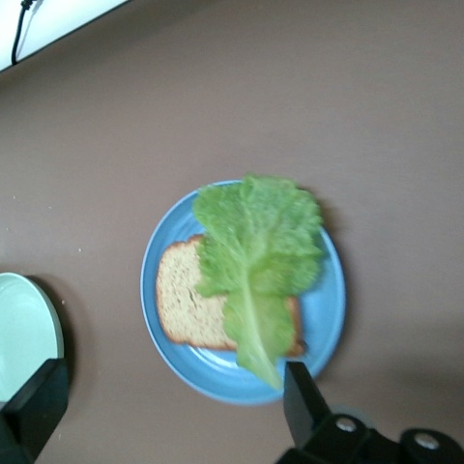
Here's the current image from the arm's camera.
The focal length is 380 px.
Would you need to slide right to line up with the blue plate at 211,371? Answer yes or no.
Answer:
Yes
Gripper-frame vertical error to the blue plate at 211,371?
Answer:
Down 3.4in
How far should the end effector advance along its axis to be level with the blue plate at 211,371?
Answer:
6.7in
